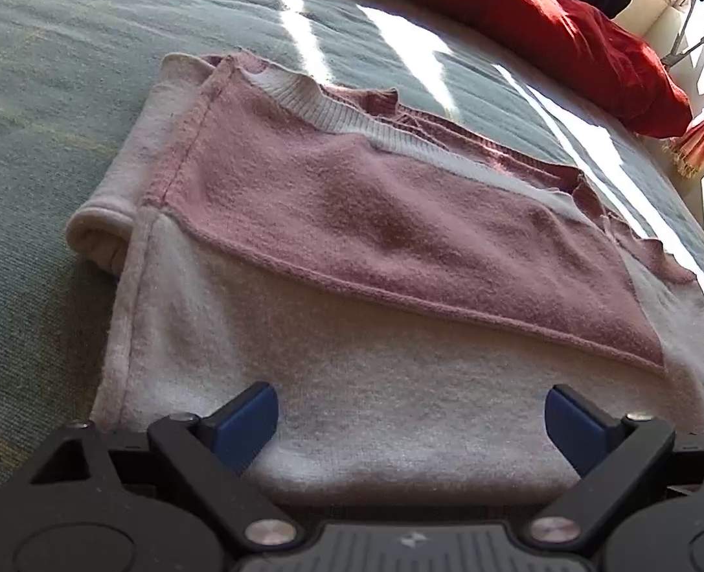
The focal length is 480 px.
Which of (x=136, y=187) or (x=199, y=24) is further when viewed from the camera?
(x=199, y=24)

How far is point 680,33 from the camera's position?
1754 millimetres

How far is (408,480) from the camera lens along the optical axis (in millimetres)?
150

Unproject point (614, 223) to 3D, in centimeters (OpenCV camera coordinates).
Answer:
(21.8, -5.2, 35.7)

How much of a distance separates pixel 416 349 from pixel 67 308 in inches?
5.22

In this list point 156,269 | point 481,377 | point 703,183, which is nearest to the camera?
point 156,269

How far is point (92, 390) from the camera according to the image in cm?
13.4

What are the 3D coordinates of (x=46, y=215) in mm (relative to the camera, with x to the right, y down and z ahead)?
(-123, -27, 163)

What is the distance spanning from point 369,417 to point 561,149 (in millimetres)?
440

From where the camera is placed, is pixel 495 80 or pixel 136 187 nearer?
pixel 136 187

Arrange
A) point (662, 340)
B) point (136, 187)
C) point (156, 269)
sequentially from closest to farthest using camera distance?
point (156, 269), point (136, 187), point (662, 340)

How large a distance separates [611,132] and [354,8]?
50.1 cm

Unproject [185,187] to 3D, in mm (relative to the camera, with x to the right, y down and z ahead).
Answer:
(-65, -37, 175)

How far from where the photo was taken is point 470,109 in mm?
430

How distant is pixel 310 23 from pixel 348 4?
13.2 cm

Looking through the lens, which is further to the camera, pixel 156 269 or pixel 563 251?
pixel 563 251

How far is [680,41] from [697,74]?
0.666ft

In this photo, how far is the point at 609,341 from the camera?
0.239m

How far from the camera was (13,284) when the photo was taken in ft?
0.455

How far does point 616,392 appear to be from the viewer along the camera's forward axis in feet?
0.742

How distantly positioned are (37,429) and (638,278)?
0.362m

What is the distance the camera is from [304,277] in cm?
18.0

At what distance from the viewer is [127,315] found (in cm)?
13.3
